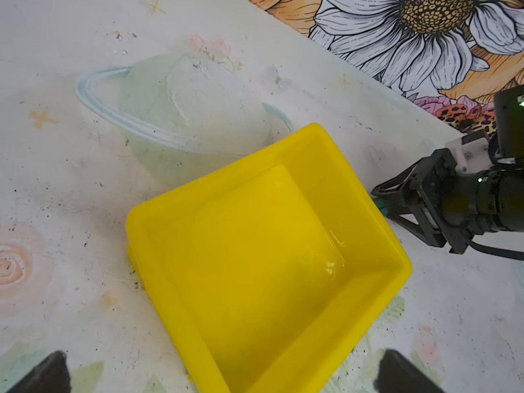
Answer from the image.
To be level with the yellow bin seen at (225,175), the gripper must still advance 18.3 cm.
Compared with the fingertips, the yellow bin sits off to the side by 0.3 cm to the right.
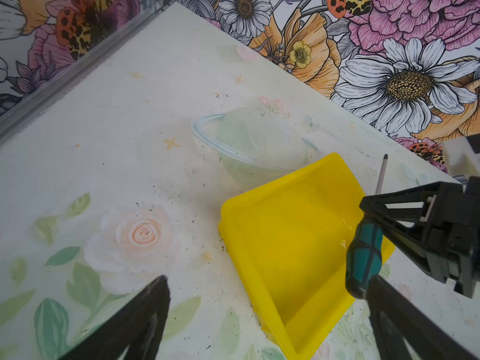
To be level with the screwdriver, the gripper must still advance 8.2 cm.
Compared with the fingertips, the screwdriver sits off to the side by 9.4 cm to the right.
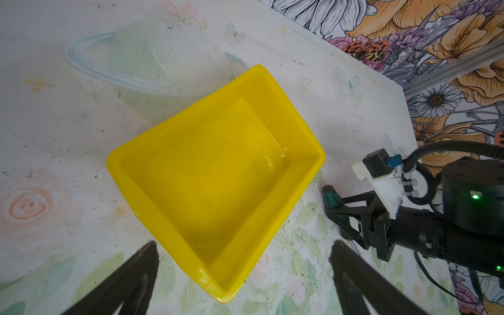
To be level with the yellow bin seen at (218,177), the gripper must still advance 16.7 cm.
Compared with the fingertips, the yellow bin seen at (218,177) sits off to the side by 4.0 cm to the left.
